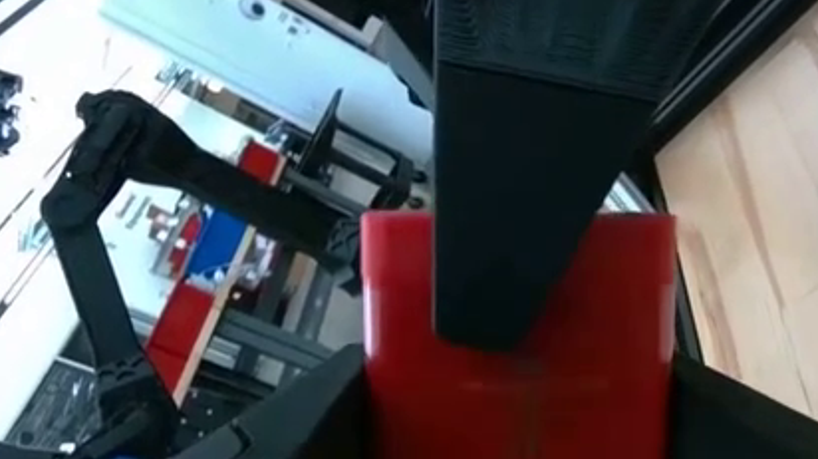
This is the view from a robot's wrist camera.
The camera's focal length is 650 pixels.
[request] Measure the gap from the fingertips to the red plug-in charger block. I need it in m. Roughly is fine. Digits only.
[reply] 0.02
